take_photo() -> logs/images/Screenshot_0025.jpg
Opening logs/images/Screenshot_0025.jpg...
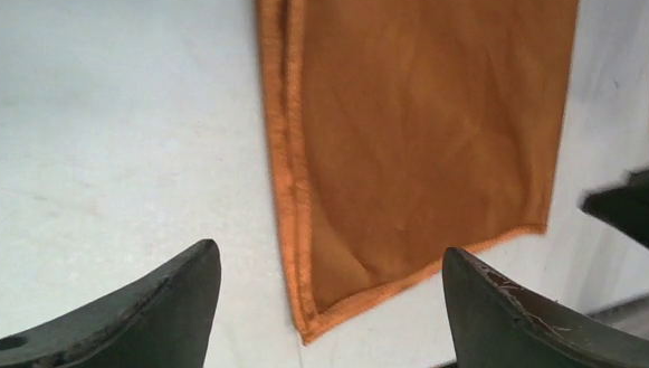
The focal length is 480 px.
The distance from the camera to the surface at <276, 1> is 212 mm.
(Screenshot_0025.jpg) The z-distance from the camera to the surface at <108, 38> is 184 mm.
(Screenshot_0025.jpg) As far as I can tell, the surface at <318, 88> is 236 mm from the camera.
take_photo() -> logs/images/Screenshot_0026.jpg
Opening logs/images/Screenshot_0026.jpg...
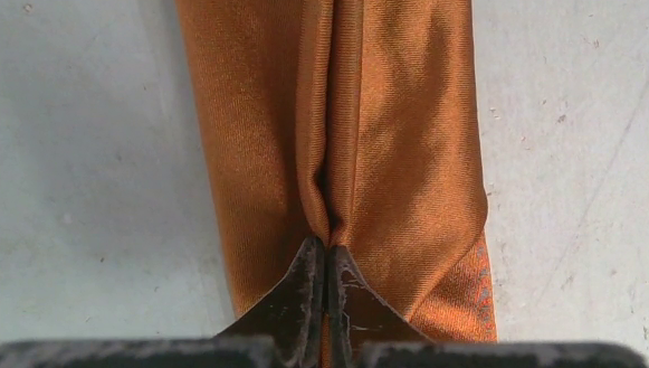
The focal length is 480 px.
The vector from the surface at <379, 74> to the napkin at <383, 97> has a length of 7 mm.
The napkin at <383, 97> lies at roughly 150 mm from the camera.
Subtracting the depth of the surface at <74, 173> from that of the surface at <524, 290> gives 61 mm.
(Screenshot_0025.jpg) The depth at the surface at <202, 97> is 212 mm.
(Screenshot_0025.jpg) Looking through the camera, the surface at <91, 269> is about 202 mm away.
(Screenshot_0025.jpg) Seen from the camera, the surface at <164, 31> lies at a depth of 195 mm.
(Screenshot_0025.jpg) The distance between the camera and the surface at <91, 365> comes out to 72 mm.
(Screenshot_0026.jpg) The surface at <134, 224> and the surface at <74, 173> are 21 mm apart.
